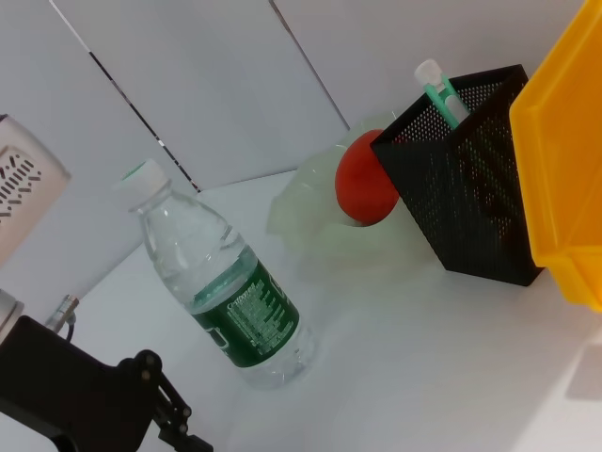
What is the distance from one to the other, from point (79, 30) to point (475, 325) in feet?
2.569

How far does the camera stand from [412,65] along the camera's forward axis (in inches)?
21.90

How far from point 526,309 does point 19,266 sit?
2.432ft

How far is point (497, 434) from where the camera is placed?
0.897 ft

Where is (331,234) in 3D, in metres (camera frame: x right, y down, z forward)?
(0.018, 0.006, 0.428)

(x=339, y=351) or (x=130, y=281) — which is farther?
(x=130, y=281)

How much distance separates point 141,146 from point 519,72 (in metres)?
0.734

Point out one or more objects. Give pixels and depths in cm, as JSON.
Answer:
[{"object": "bottle", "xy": [230, 293], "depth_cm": 36.7}]

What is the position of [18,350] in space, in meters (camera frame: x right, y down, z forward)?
(-0.136, 0.058, 0.272)

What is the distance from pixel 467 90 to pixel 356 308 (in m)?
0.173

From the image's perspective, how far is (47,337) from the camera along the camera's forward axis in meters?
0.284

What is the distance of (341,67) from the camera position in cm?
61.5

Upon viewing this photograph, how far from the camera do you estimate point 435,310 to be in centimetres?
37.4

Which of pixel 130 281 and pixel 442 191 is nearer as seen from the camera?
pixel 442 191

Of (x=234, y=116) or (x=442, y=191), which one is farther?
(x=234, y=116)

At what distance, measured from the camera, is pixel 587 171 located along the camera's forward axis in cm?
28.9

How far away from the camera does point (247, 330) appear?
37.6 centimetres

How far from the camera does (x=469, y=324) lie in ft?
1.131
